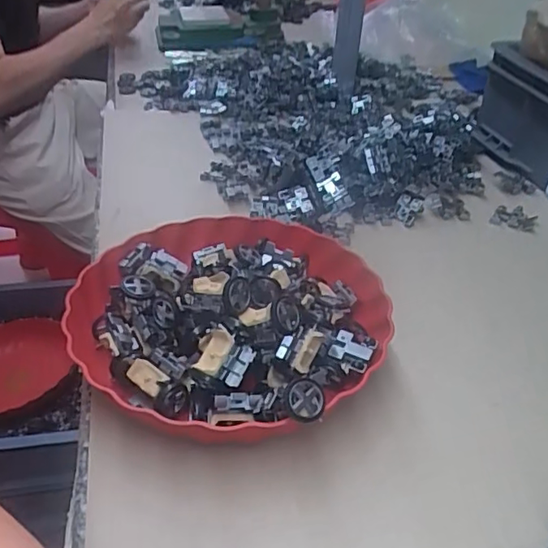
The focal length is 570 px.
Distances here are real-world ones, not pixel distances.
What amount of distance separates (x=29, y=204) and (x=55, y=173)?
0.088 meters

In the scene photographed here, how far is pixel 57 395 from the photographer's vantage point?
3.337 feet

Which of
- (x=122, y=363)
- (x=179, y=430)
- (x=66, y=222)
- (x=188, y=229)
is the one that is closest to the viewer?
(x=179, y=430)

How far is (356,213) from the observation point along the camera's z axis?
0.647 metres

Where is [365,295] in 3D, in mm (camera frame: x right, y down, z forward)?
(77, 19, 488)

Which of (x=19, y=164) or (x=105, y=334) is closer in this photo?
(x=105, y=334)

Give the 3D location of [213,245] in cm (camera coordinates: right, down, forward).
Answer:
(-5.8, -2.6, 54.3)

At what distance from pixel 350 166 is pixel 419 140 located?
120 millimetres

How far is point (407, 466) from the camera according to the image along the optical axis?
38.8cm

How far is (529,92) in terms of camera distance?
2.326 feet

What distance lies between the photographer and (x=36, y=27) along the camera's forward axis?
5.157 ft

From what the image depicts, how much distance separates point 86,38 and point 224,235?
30.59 inches

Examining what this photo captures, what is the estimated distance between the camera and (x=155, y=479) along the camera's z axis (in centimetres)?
37.2

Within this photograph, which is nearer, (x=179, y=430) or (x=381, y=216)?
(x=179, y=430)

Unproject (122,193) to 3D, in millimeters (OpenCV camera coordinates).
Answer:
(-286, -149, 1089)

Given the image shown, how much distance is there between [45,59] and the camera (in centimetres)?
112.4

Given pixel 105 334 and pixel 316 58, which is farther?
pixel 316 58

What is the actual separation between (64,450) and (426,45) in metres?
0.988

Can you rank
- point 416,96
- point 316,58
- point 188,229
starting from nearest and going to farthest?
point 188,229
point 416,96
point 316,58

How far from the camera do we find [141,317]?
16.92 inches

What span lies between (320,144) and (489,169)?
0.224 metres

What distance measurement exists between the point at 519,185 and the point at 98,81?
1.188 meters

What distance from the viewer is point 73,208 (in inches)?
48.82
